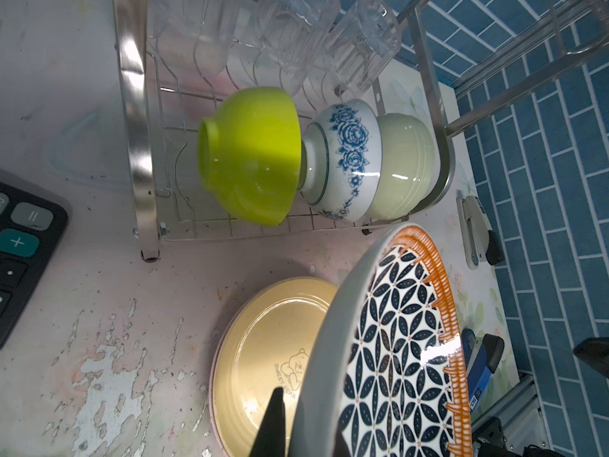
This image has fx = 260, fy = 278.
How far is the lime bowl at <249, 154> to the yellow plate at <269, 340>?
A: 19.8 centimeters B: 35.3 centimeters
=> A
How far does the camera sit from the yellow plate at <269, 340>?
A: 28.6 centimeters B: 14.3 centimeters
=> A
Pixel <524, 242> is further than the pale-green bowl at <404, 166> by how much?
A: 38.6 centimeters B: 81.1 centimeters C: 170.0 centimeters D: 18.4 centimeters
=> A
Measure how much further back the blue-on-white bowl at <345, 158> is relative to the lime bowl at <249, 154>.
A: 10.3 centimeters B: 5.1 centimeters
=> B
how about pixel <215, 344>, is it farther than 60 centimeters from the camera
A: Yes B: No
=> B
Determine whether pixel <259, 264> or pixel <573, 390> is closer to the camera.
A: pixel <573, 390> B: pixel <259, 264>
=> B
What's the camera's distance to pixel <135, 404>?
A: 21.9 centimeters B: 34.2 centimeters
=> A
